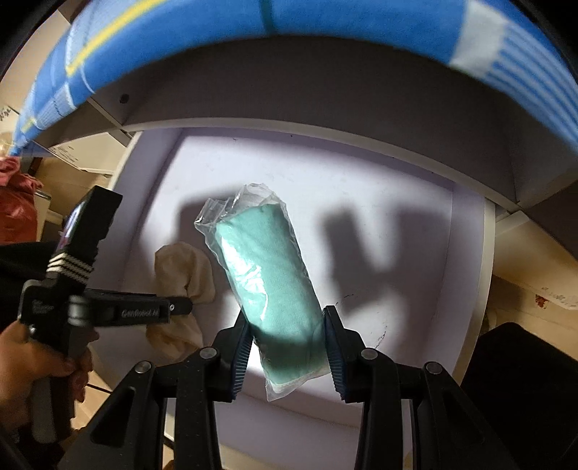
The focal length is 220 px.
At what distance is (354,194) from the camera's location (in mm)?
229

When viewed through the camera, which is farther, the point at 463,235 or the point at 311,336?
the point at 463,235

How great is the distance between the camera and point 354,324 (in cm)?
20.7

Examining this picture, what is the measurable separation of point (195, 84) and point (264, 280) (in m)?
0.21

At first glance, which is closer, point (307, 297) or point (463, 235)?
point (307, 297)

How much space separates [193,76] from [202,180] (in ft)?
0.45

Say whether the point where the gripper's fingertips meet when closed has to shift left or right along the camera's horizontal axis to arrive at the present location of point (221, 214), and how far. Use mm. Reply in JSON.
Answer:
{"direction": "left", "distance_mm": 35}

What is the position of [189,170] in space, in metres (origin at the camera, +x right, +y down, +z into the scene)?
(-0.135, -0.114, 0.272)

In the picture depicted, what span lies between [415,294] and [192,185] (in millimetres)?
296

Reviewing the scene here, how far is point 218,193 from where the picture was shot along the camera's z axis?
0.842 feet

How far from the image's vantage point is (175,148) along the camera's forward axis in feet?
0.93

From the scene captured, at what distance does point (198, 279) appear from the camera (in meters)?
0.21

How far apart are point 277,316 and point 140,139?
0.920 feet

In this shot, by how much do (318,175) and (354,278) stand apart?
0.12m

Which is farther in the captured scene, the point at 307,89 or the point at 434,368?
the point at 307,89

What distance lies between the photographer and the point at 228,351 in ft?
0.26

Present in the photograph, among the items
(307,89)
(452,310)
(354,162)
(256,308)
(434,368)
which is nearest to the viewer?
(434,368)

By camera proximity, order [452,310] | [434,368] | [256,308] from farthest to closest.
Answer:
[452,310] > [256,308] > [434,368]

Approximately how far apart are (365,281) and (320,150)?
15.8 cm

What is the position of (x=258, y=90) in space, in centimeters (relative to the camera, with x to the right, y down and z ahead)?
(-2.4, -13.4, 14.8)

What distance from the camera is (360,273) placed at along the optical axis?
0.21m

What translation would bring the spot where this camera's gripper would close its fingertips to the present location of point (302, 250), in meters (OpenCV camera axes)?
(0.015, -0.039, 0.099)

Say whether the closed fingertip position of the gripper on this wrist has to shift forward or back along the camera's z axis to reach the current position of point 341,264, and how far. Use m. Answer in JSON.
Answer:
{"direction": "forward", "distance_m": 0.090}

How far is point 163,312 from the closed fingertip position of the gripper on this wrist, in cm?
11.2

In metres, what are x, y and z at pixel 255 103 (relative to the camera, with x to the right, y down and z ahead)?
(-0.024, -0.118, 0.146)

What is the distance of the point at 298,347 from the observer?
0.10m

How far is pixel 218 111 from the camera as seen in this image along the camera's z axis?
15.2cm
